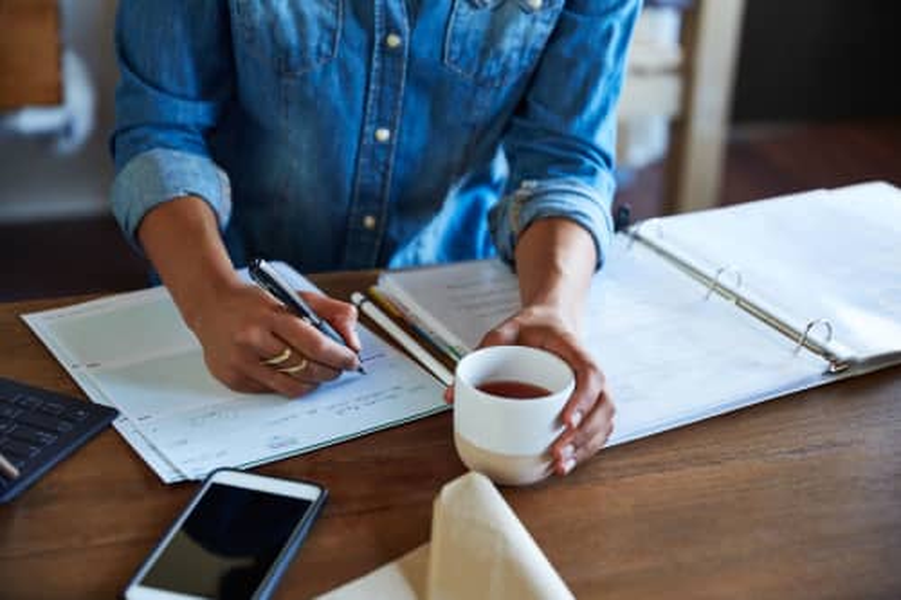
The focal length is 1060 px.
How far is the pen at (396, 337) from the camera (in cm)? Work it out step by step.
Edge pixels: (350, 294), (451, 383)
Real size across the view ≈ 10.9 cm
Size in pixels = √((451 - 350)² + (383 - 294)²) = 135 px
Distance from the camera = focal length · real size / size in pixels = 1060 · 10.9 / 135 = 85.6 cm
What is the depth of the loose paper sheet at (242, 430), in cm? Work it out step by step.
Edge pixels: (22, 316), (445, 406)
Real size across the view ≈ 31.6 cm
Size in pixels = √((445 - 22)² + (406 - 316)²) = 432 px
Distance from the camera = focal length · real size / size in pixels = 1060 · 31.6 / 432 = 77.5 cm
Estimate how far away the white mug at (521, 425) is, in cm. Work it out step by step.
Edge pixels: (514, 345), (514, 485)
Real size across the view ≈ 8.9 cm
Size in pixels = 485 - 345 = 140 px
Distance from the camera = focal length · real size / size in pixels = 1060 · 8.9 / 140 = 67.4 cm
